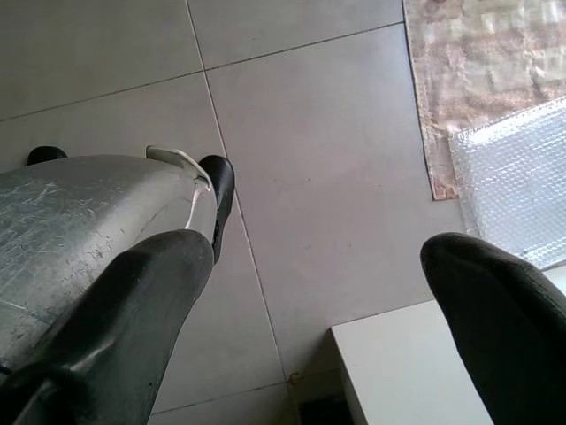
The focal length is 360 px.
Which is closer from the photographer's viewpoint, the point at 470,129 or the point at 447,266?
the point at 447,266

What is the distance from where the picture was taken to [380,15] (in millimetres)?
589

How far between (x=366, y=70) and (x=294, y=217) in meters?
0.278

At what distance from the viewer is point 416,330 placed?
0.588m

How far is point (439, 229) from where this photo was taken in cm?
64.0

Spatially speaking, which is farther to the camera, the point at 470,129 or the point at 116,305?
the point at 470,129

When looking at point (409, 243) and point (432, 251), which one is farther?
point (409, 243)

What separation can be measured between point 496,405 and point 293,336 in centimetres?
62.6

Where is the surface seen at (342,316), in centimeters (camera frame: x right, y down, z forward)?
(10.7, 20.1, 66.8)

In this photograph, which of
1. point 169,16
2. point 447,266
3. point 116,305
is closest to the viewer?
point 116,305

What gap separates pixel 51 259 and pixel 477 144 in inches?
25.99

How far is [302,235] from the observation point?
2.116ft

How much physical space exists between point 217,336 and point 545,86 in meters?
0.724

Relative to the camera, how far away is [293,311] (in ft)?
2.178

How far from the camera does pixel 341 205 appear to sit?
2.095ft

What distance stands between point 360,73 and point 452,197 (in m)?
0.267

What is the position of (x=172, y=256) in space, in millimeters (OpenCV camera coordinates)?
(-25, 11, 79)

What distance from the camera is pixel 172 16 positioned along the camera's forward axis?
0.577m

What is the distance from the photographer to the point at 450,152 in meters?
0.617

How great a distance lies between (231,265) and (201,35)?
39.3 cm

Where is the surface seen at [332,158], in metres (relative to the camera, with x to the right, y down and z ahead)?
(0.082, -0.086, 0.625)

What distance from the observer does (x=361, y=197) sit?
25.06 inches

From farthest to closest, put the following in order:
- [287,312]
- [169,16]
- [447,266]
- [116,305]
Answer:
[287,312] > [169,16] > [447,266] > [116,305]
